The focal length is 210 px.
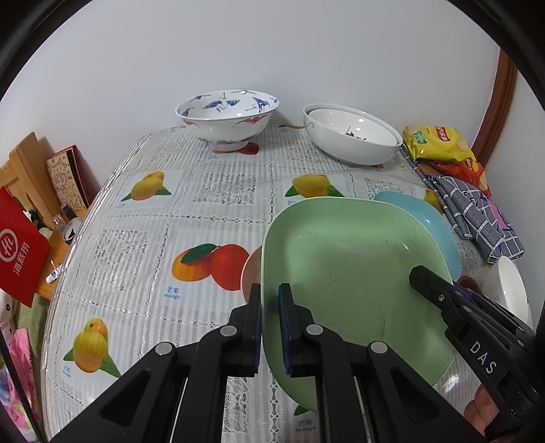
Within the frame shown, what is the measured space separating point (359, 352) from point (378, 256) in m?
0.106

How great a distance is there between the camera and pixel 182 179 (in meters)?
0.286

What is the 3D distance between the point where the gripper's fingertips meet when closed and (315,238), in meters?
0.058

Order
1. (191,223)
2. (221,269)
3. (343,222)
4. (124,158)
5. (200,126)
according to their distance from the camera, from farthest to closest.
(124,158) > (200,126) > (191,223) > (221,269) > (343,222)

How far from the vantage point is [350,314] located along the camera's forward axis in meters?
0.132

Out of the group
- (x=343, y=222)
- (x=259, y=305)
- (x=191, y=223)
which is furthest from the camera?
(x=191, y=223)

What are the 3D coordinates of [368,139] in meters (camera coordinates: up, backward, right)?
(0.207, -0.377, 0.212)

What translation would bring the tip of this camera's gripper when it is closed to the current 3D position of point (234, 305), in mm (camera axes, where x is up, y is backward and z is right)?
(-27, -53, -32)

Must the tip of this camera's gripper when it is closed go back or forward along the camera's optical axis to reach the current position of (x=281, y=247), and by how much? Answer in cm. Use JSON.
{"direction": "forward", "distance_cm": 1.9}

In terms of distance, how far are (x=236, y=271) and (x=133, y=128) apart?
0.471 metres

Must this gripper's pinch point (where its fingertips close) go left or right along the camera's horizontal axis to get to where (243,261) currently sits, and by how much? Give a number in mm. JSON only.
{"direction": "left", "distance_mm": 27}

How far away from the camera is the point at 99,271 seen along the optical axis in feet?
0.615

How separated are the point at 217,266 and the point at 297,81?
398 mm

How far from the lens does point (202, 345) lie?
0.067 metres

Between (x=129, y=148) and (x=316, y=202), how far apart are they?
531 mm

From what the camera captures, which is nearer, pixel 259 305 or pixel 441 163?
pixel 259 305

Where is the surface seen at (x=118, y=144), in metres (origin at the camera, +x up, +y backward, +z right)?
(0.248, -0.413, -0.403)

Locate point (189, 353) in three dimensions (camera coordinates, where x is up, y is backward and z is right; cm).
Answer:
(-4.5, -6.8, -3.1)

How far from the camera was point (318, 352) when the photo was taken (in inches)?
2.70

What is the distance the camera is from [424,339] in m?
0.108

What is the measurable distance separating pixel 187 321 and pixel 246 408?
94 millimetres

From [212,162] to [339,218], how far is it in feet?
0.774

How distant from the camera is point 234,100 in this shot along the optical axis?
36.1cm

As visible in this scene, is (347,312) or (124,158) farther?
(124,158)

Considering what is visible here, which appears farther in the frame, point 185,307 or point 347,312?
point 185,307

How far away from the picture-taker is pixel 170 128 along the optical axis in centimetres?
40.2

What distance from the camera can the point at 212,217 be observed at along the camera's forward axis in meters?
0.243
